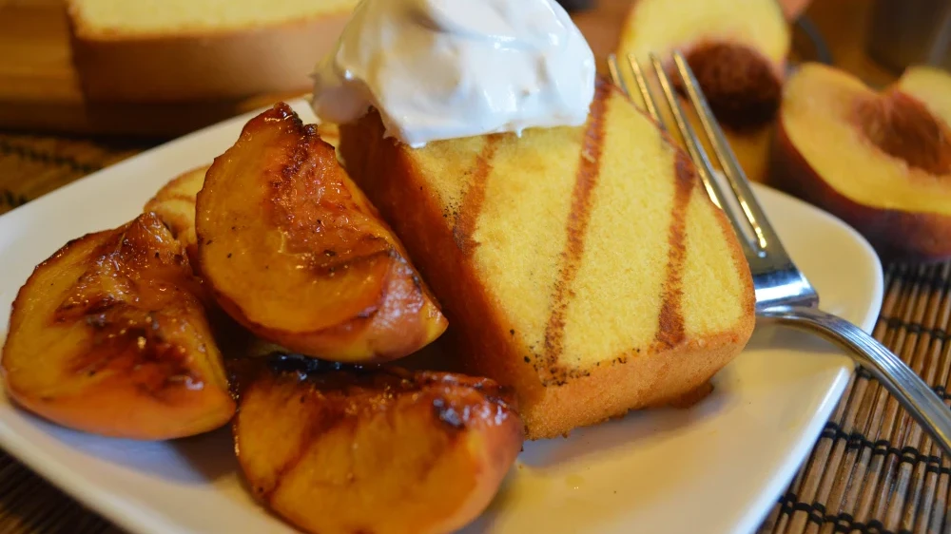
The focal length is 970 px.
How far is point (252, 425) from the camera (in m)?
0.166
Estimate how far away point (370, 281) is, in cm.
16.1
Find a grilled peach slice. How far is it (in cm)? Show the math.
Location: (306, 250)
Edges: (224, 153), (399, 356)
Size in pixels = sqrt((399 - 224)^2 + (356 - 153)^2) = 268 px
True size ≈ 4.7 cm
Distance from the camera = focal length * true size / size in pixels = 970 * 4.7 / 268 = 17.0 cm
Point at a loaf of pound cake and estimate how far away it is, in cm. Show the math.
Location: (567, 259)
Edges: (341, 131), (735, 353)
Size in pixels = sqrt((735 - 341)^2 + (353 - 131)^2) = 452 px
True size ≈ 9.3 cm
Distance from the camera = focal length * true size / size in pixels = 970 * 9.3 / 452 = 20.0 cm
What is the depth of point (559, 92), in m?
0.211
